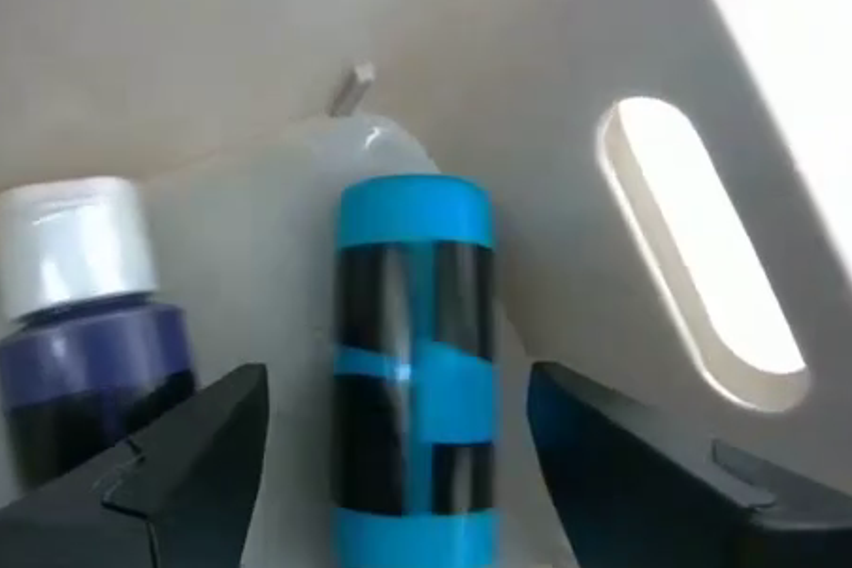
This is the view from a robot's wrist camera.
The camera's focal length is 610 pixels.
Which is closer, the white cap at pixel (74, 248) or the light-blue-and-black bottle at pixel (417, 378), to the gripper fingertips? The light-blue-and-black bottle is closer.
